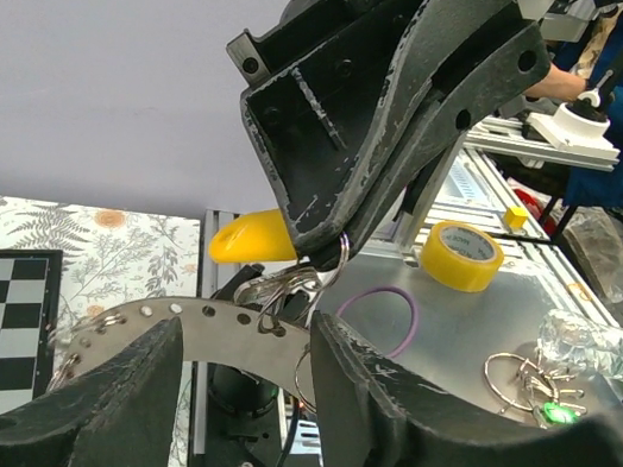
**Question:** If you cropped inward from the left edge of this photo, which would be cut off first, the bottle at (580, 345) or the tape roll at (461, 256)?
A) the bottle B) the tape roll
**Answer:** B)

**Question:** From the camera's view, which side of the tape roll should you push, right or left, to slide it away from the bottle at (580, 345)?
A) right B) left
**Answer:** A)

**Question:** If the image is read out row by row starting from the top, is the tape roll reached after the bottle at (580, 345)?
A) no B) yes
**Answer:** A)

